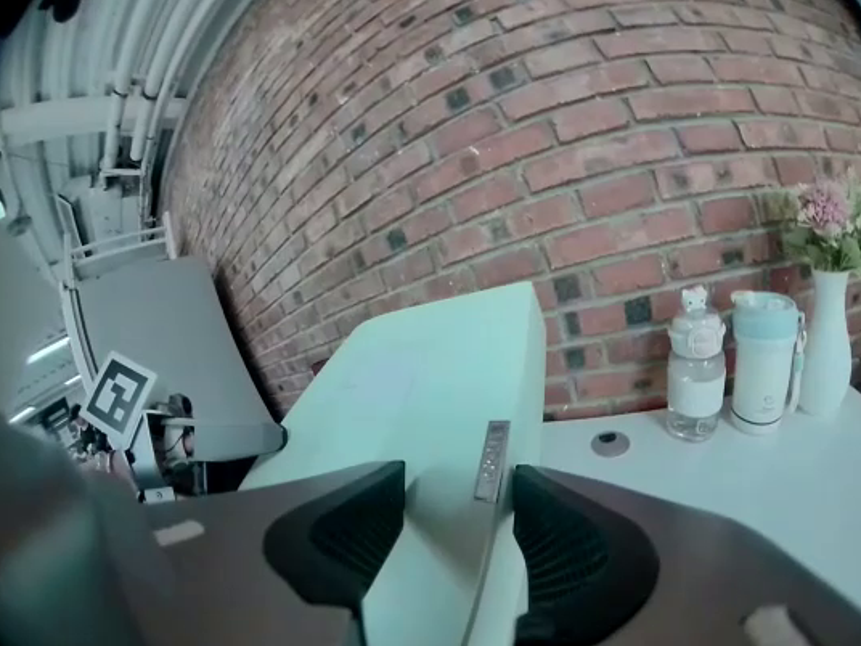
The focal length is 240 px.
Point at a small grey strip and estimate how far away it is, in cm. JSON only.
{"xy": [490, 462], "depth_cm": 9.6}
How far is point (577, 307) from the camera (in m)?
0.352
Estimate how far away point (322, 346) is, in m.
0.603
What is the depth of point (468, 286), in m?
0.405
